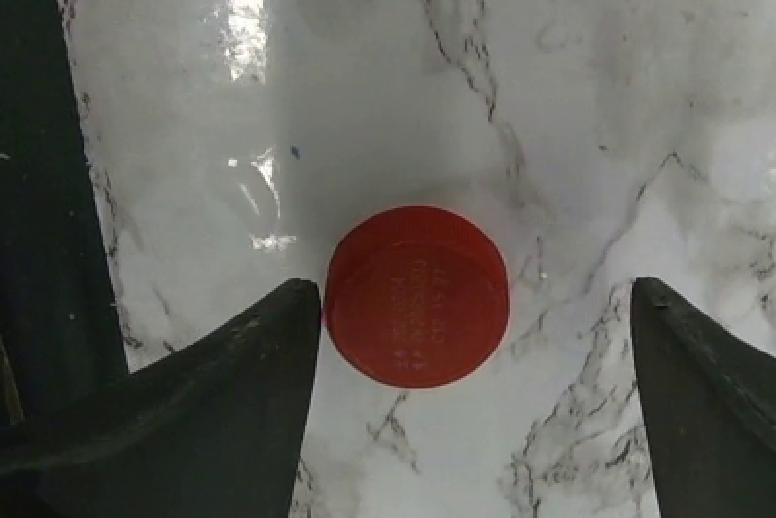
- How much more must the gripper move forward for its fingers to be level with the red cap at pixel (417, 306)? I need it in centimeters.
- approximately 0.5 centimetres
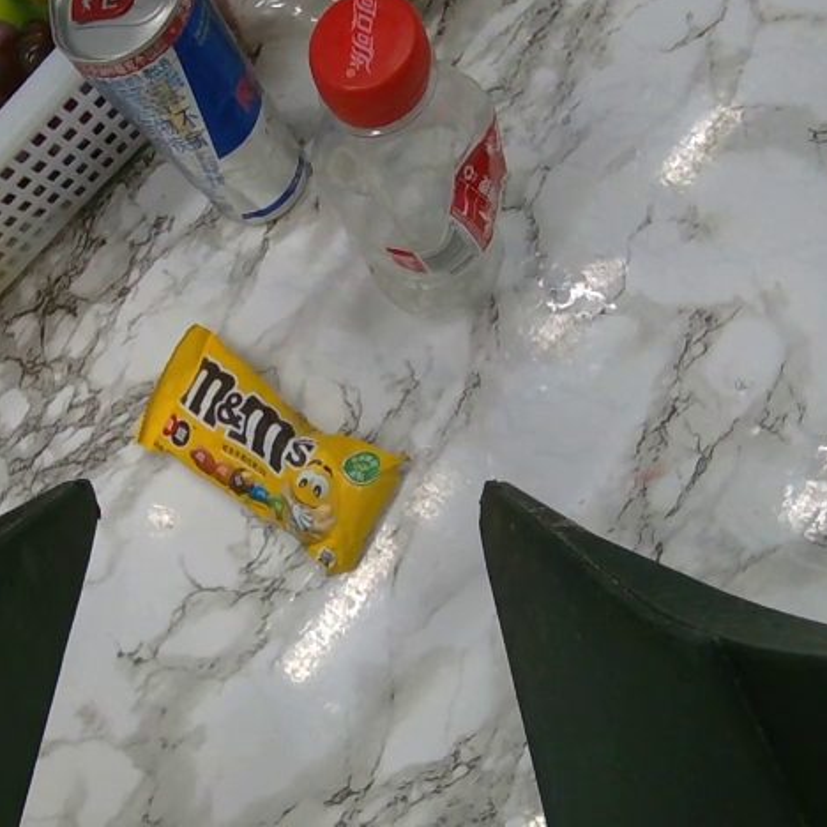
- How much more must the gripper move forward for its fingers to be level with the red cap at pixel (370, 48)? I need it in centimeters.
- approximately 9.4 centimetres
